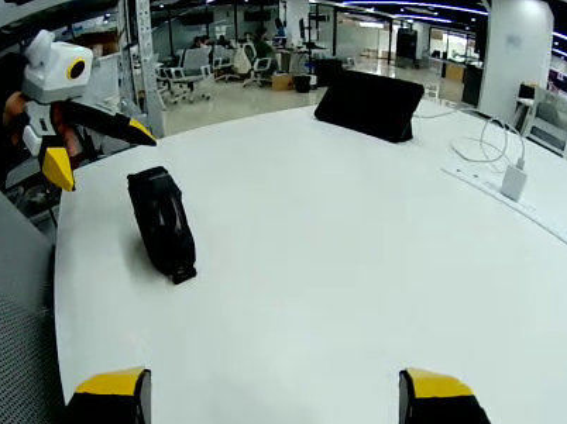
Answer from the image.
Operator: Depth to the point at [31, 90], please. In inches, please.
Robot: 8.6 in
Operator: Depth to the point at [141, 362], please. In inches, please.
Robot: 7.3 in
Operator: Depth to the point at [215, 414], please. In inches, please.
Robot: 6.2 in
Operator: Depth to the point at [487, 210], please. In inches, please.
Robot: 14.4 in
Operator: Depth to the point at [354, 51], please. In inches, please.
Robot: 198.5 in
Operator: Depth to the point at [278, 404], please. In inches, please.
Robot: 6.5 in
